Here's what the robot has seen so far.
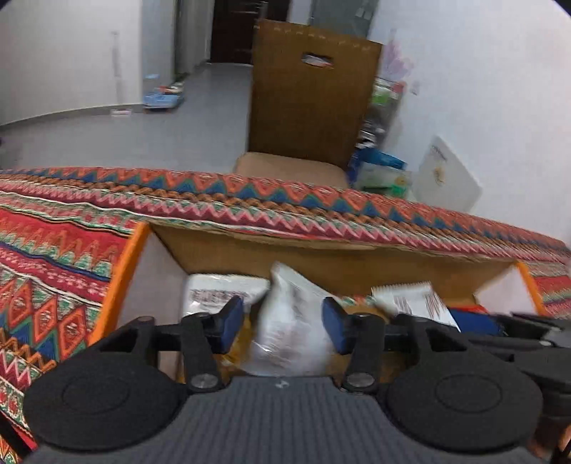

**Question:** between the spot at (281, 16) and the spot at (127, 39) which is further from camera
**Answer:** the spot at (281, 16)

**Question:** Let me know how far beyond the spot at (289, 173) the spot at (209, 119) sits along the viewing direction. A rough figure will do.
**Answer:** 1.2 m

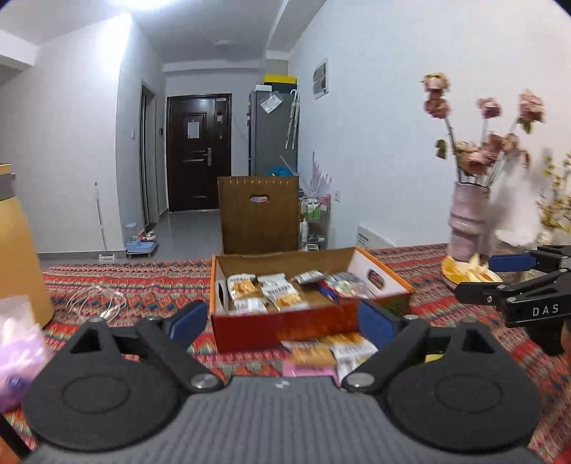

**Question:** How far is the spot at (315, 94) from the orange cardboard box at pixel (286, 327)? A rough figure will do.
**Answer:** 2.5 m

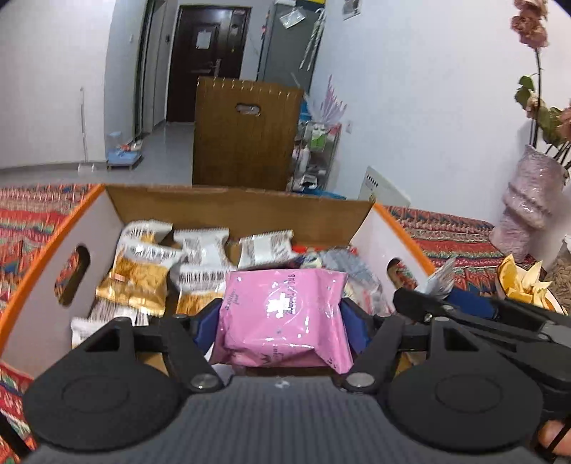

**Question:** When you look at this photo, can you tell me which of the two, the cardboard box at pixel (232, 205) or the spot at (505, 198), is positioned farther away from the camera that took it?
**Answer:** the spot at (505, 198)

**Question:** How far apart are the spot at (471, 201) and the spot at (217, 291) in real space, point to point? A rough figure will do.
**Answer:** 0.8 m

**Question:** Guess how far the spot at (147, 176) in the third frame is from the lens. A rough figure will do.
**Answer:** 2.1 m

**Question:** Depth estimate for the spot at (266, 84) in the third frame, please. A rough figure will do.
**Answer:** 0.9 m

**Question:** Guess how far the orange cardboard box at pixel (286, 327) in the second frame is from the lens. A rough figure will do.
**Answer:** 0.4 m

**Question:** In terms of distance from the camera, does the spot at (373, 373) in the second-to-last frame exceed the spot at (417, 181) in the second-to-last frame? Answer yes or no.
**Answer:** no

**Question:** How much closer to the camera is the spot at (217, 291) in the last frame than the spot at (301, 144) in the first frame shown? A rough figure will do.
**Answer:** 0.6 m

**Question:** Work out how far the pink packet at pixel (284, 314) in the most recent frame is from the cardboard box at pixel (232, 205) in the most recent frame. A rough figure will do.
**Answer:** 0.2 m

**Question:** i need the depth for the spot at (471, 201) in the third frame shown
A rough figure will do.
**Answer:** 0.7 m

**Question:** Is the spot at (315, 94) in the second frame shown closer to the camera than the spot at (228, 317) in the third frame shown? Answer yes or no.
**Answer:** no

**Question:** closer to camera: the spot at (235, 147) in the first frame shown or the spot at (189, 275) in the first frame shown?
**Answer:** the spot at (189, 275) in the first frame shown

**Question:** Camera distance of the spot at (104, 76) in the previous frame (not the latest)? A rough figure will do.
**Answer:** 1.9 m

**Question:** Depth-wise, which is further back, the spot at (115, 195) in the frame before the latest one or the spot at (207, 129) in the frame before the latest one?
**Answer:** the spot at (207, 129) in the frame before the latest one

